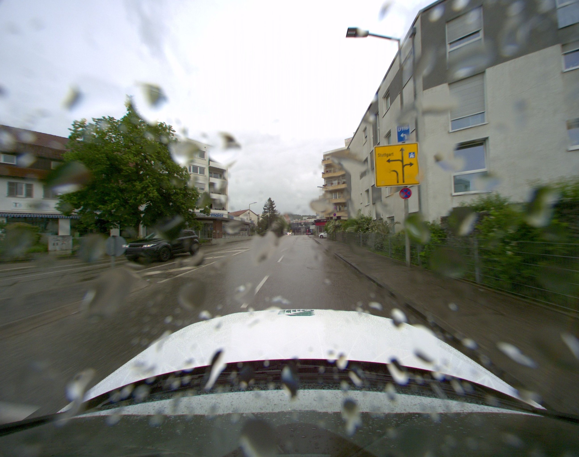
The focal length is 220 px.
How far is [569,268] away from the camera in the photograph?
364 cm

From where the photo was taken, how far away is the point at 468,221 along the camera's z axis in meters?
6.10

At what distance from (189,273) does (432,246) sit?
8.29 metres

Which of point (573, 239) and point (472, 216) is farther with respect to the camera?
point (472, 216)

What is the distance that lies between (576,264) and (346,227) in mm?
17482

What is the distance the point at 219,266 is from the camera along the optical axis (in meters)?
9.00

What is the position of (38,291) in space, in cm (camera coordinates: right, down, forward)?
(-576, 144, 489)

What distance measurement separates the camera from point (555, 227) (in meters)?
3.92

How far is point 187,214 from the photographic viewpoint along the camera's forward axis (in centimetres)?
2398

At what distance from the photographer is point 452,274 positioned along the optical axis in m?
6.10

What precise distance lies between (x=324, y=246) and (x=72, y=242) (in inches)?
784

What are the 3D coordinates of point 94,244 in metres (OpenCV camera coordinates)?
(-16.15, 1.39, 17.58)

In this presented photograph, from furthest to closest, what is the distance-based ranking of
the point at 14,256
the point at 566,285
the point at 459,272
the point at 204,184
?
the point at 204,184 → the point at 14,256 → the point at 459,272 → the point at 566,285

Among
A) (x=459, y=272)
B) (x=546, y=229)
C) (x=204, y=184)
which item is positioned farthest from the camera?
(x=204, y=184)

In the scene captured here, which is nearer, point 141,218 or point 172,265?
point 172,265

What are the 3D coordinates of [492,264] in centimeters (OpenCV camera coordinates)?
(416, 76, 452)

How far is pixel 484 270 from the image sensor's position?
4.98 m

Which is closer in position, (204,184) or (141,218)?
(141,218)

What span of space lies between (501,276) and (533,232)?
1.02 metres

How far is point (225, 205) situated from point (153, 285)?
35646 millimetres

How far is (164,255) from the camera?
35.4 ft

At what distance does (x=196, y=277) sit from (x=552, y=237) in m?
8.52

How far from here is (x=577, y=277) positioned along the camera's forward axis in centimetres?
345
